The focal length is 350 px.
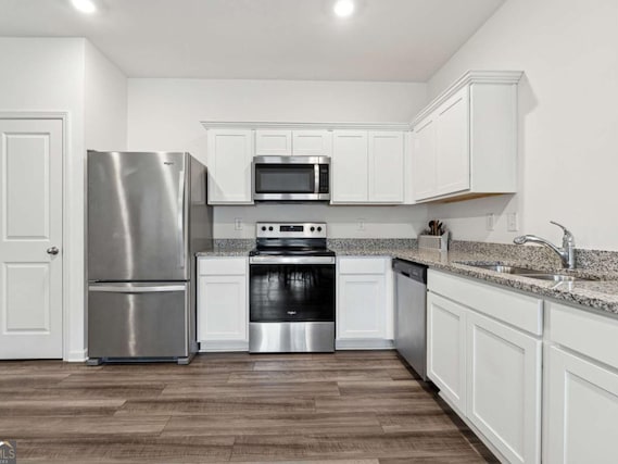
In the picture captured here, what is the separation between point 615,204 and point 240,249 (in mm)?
2932

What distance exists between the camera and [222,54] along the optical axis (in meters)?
3.17

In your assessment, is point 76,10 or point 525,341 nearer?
point 525,341

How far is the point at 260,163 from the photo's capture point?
3.27 m

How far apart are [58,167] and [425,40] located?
10.8 ft

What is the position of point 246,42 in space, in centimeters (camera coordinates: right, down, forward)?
(-55, -163, 297)

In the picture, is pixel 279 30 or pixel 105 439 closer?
pixel 105 439

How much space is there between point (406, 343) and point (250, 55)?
2.88m

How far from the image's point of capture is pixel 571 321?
1178 millimetres

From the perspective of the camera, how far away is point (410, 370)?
2.79 meters

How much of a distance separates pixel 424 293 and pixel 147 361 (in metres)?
2.32

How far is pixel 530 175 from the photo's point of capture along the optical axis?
228 centimetres

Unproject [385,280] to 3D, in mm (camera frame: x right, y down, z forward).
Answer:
(687, 445, 3185)

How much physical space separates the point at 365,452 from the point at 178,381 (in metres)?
1.46

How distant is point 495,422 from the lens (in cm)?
160

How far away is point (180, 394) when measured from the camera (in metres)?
2.32

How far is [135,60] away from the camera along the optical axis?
3.25m

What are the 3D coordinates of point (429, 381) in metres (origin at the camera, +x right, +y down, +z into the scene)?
(0.86, 1.08, 2.53)

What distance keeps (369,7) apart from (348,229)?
2.05 metres

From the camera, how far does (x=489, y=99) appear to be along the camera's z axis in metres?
2.36

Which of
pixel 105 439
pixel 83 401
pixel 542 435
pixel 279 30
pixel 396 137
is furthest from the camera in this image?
pixel 396 137

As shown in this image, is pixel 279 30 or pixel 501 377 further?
pixel 279 30

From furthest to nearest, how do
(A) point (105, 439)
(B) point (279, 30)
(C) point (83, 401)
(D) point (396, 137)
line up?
1. (D) point (396, 137)
2. (B) point (279, 30)
3. (C) point (83, 401)
4. (A) point (105, 439)
